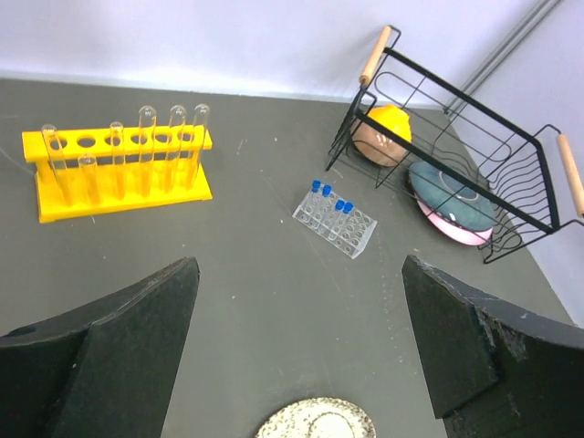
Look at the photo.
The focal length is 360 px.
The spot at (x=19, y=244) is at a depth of 45 centimetres.
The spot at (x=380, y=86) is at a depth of 88 centimetres.
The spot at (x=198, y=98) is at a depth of 69 centimetres.
